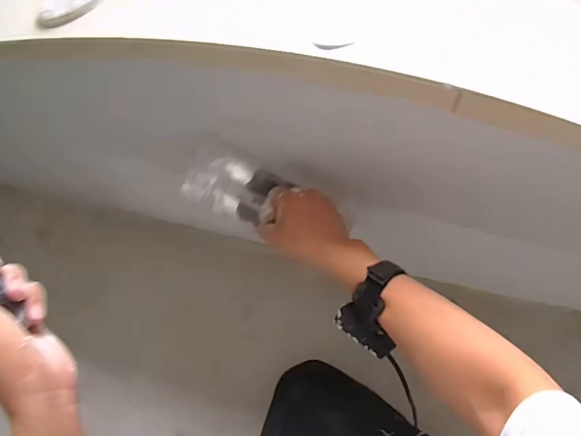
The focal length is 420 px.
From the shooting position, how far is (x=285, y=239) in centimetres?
45.9

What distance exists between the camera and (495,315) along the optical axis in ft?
2.503

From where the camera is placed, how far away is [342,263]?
0.412 m

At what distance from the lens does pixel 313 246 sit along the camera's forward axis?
437 millimetres

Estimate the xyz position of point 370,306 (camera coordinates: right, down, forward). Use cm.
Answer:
(7.5, 8.4, 39.0)

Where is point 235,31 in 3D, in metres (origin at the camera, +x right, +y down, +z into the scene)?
(-0.057, -0.172, 0.365)

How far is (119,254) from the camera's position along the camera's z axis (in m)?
0.869

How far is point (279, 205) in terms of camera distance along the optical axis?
19.10 inches

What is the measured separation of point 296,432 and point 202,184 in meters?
0.338

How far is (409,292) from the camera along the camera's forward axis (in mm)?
374

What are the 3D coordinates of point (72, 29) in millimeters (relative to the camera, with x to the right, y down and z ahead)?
(-255, -209, 396)

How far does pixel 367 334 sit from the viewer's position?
0.420m

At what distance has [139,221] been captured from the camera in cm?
88.6
